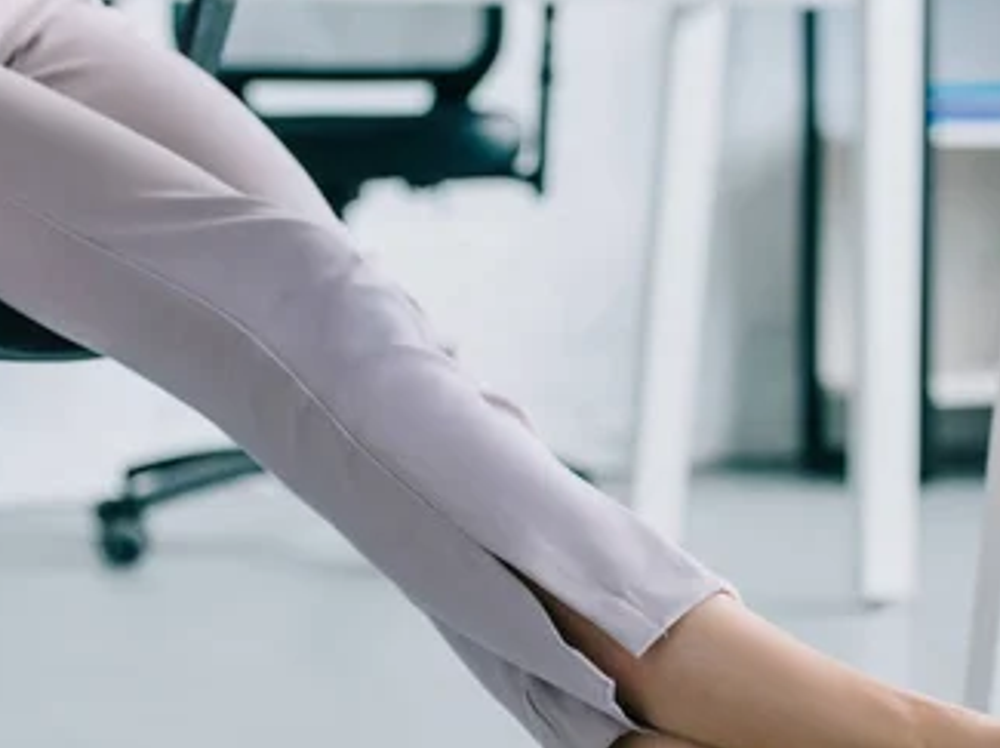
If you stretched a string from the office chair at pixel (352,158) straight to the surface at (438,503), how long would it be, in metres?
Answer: approx 1.67 m
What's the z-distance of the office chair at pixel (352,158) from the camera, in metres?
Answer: Its depth is about 3.60 m.
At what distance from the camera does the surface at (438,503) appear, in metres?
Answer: I'd estimate 1.97 m.
